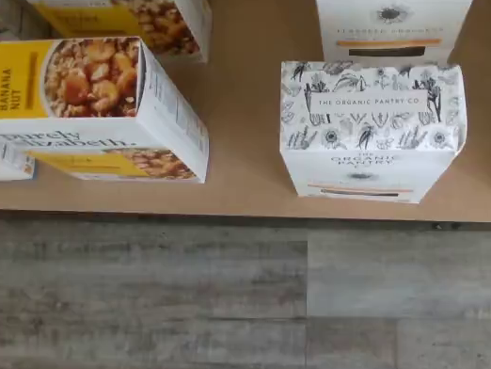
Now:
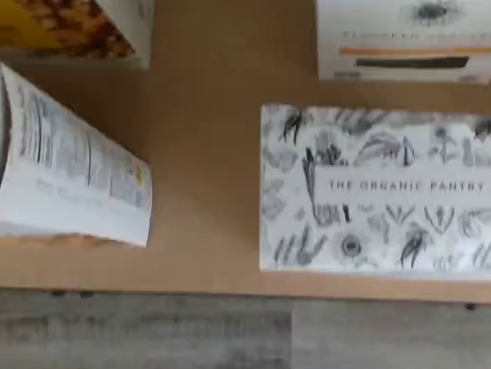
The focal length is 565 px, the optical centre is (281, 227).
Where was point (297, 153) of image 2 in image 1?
[301, 86]
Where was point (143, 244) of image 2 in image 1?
[202, 181]
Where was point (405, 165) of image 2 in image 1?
[361, 90]
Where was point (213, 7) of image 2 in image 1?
[252, 19]
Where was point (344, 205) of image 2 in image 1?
[327, 114]
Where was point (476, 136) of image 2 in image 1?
[399, 73]
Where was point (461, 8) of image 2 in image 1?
[408, 9]
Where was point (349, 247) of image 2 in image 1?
[330, 136]
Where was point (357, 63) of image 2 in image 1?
[350, 53]
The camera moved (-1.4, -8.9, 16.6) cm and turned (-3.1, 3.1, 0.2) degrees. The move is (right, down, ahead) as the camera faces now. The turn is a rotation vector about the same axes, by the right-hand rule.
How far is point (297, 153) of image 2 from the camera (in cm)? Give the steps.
In image 1: (301, 86)
Lens distortion: small
Corrected for the turn = (301, 86) rotated by (3.1, -3.1, -0.2) degrees = (270, 53)
Shift in y = 53 − 153 = -100 px
Pixels from centre = 53 − 227 = -174 px
Depth = (focal length × move down − pixels from centre × move ahead) / shift = (565 × (-8.9) − (-174) × 16.6) / (-100) = (-5028.5 − (-2888.4)) / (-100) = -2140.1 / (-100) = 21.4 cm
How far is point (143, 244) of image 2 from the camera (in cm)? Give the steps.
In image 1: (202, 181)
Lens distortion: small
Corrected for the turn = (202, 181) rotated by (3.1, -3.1, -0.2) degrees = (170, 150)
Shift in y = 150 − 244 = -94 px
Pixels from centre = 150 − 227 = -77 px
Depth = (focal length × move down − pixels from centre × move ahead) / shift = (565 × (-8.9) − (-77) × 16.6) / (-94) = (-5028.5 − (-1278.2)) / (-94) = -3750.3 / (-94) = 39.9 cm
